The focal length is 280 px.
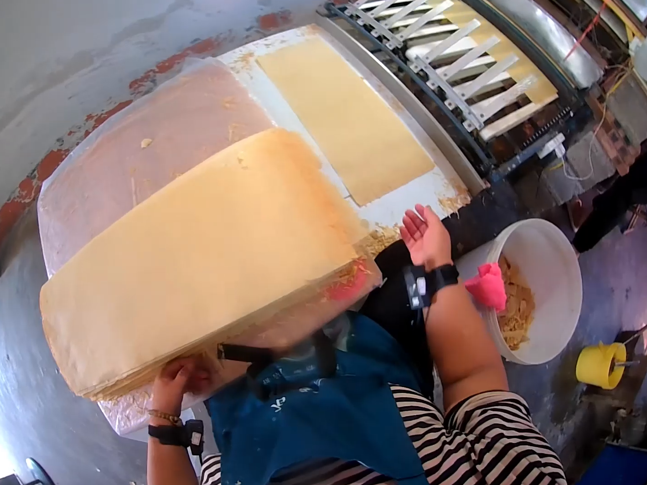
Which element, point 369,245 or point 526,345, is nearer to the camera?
point 369,245

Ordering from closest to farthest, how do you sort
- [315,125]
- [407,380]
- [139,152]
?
1. [407,380]
2. [139,152]
3. [315,125]

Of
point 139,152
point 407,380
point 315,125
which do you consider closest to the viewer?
point 407,380

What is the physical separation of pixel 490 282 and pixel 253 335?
579mm

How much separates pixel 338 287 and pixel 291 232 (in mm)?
164

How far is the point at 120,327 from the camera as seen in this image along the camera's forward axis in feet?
1.243

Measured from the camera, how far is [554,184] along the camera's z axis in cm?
89.6

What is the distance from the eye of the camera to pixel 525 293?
35.98 inches

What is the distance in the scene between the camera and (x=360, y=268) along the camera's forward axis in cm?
54.7

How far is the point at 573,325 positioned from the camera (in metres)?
0.642

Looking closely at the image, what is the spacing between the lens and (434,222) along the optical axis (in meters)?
0.487

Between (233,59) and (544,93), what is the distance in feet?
3.943

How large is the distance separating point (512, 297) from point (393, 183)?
685 mm

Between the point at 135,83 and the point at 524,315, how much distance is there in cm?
210.0

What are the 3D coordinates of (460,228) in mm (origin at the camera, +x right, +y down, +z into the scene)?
(585, -55, 1099)

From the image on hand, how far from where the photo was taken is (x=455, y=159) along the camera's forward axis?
2.352 feet

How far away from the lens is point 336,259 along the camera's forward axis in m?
0.438

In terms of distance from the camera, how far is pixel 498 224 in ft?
3.788

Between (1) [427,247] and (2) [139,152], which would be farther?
(2) [139,152]

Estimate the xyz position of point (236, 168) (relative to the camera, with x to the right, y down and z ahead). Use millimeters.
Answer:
(-150, -127, 456)

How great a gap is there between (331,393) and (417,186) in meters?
0.601

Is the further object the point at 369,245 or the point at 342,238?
the point at 369,245

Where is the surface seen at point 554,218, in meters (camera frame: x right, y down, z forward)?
(1.199, -0.115, 1.078)
